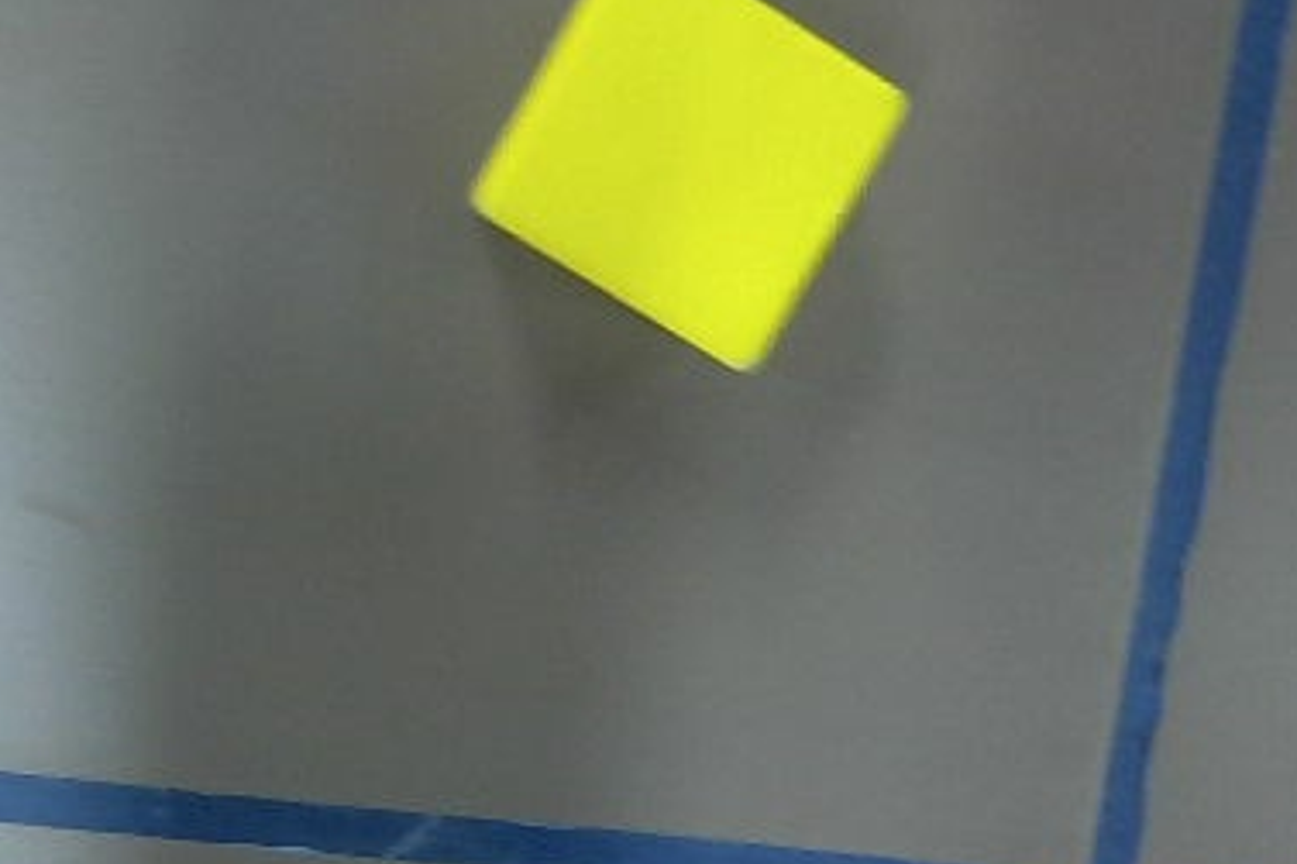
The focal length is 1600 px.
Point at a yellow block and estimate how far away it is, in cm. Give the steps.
Pixel: (689, 149)
Edge pixels: (543, 59), (835, 235)
Apparent span = sqrt((835 - 543)**2 + (235 - 59)**2) = 341 px
Physical span ~ 5.8 cm
Depth = focal length * physical span / apparent span = 1600 * 5.8 / 341 = 27.2 cm
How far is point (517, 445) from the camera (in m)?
0.320
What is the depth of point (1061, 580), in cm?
33.3
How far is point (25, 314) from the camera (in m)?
0.309
